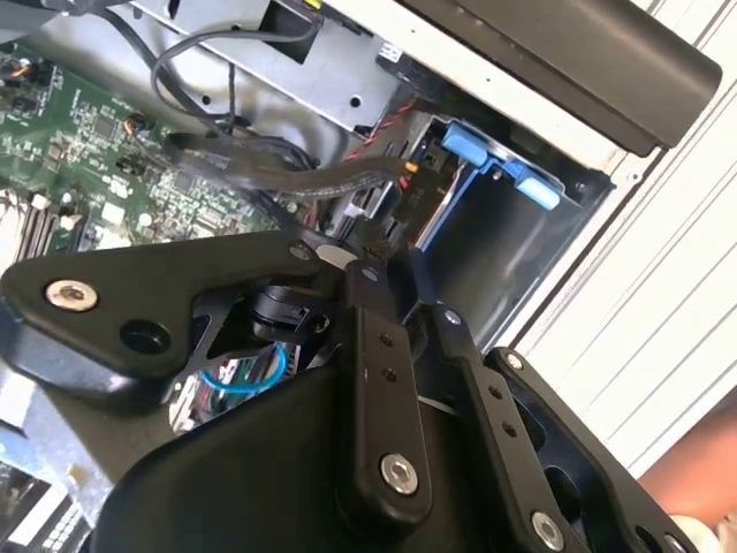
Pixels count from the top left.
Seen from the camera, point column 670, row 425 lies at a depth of 41 centimetres.
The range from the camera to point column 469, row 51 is 14 centimetres.
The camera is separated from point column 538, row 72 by 14 centimetres.
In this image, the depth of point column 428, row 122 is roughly 16 centimetres.
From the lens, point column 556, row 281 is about 17 centimetres away.
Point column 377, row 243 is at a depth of 14 centimetres.
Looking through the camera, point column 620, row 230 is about 34 centimetres away.
